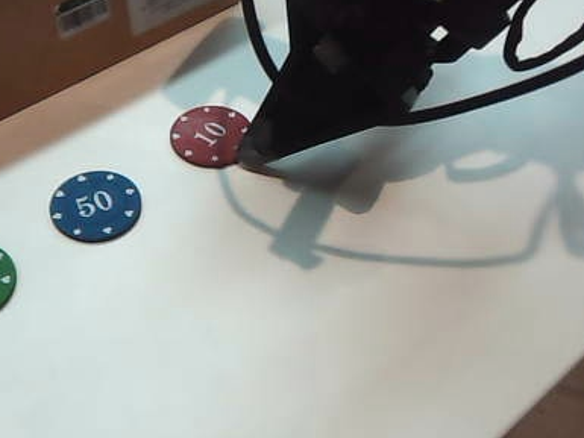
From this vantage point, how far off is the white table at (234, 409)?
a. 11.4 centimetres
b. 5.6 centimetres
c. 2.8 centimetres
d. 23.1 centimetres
d. 23.1 centimetres
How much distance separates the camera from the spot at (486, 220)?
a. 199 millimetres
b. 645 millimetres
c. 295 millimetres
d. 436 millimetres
c. 295 millimetres
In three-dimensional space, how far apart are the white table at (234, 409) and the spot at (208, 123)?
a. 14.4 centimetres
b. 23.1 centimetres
a. 14.4 centimetres
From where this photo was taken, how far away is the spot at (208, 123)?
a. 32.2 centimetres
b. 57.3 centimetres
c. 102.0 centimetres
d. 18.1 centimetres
a. 32.2 centimetres
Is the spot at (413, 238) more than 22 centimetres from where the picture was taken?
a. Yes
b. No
a. Yes
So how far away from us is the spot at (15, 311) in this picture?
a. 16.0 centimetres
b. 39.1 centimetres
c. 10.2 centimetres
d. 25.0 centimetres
d. 25.0 centimetres
